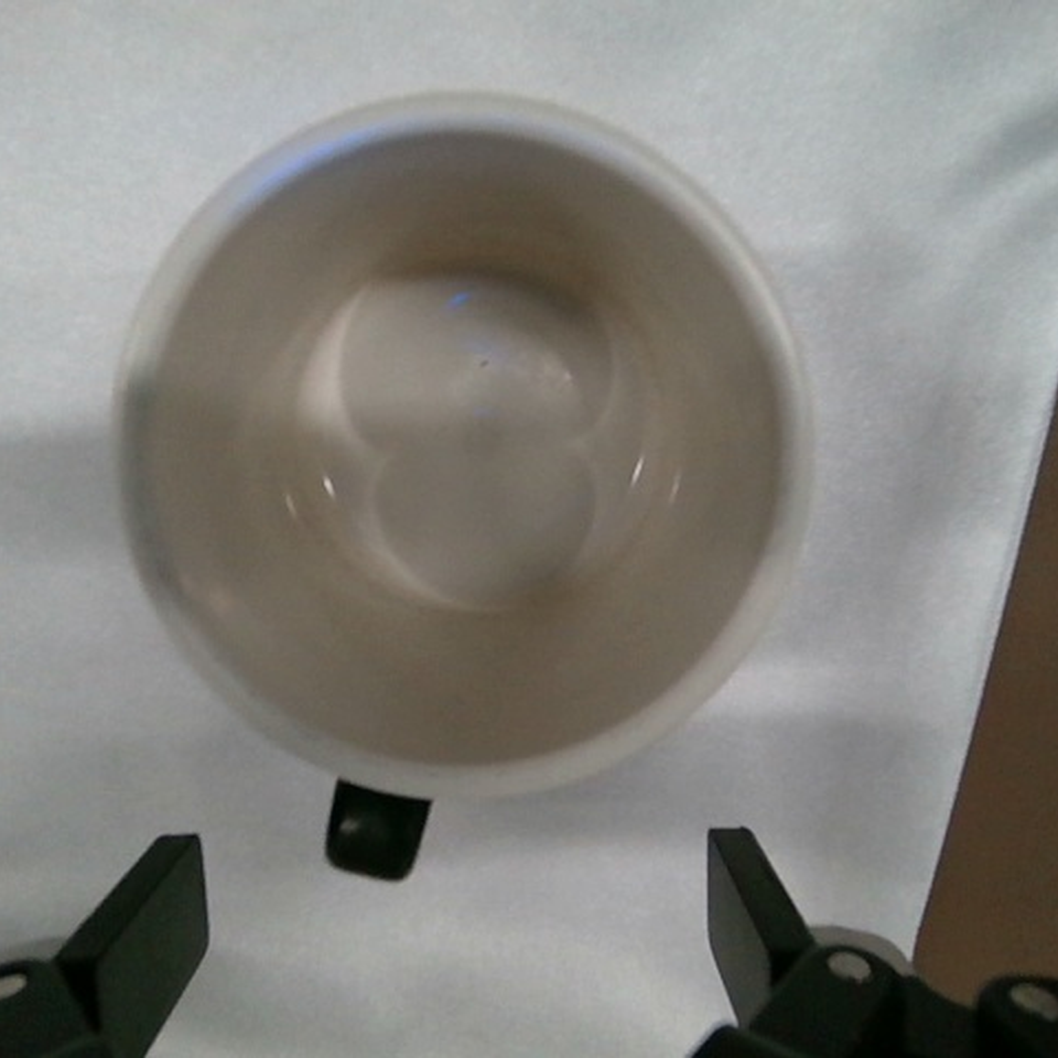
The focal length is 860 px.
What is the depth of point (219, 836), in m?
0.209
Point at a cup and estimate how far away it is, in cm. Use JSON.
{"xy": [461, 402], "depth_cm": 19.6}
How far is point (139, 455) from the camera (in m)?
0.120
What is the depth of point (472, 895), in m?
0.210
